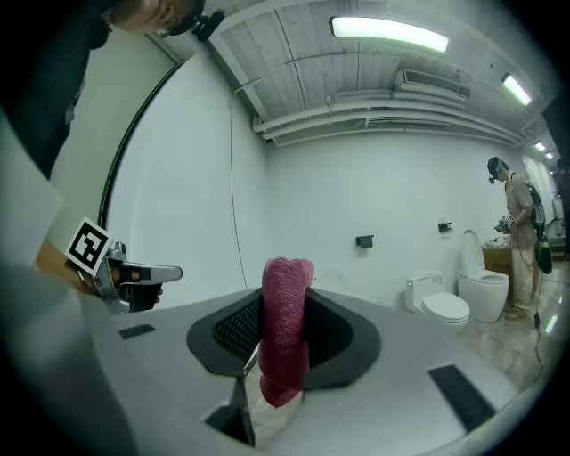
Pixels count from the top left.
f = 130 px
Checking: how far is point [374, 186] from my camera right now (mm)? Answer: 1419 millimeters
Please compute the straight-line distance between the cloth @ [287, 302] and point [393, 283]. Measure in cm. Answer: 176.2 centimeters
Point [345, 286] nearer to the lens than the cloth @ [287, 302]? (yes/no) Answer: No
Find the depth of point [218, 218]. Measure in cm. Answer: 89.2 centimeters
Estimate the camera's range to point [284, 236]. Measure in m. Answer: 1.675 meters
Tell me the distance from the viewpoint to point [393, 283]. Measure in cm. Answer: 121.8 centimeters
